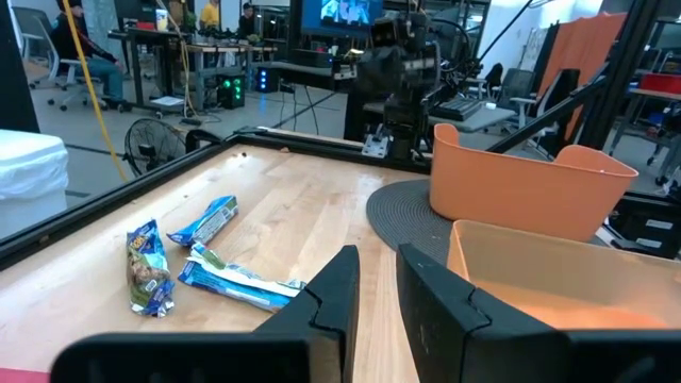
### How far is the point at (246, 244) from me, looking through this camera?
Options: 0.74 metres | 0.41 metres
0.41 metres

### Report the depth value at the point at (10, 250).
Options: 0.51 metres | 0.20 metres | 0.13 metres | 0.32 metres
0.32 metres

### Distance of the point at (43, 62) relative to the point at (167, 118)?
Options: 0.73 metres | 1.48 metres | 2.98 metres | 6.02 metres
1.48 metres

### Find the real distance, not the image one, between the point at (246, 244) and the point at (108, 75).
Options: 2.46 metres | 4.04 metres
4.04 metres

